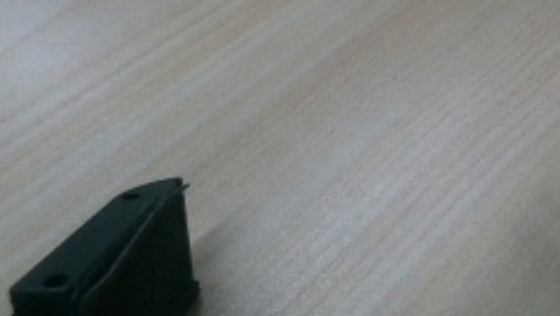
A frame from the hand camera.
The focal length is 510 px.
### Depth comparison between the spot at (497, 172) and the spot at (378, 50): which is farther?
spot at (378, 50)

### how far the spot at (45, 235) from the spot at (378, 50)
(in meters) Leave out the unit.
0.090

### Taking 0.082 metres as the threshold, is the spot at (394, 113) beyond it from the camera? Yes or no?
yes

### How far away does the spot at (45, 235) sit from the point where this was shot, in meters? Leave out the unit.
0.116

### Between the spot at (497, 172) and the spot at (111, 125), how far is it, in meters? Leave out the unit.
0.092

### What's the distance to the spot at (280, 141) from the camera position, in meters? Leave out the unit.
0.122

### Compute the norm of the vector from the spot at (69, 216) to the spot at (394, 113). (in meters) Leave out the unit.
0.078

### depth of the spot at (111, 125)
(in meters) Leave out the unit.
0.129

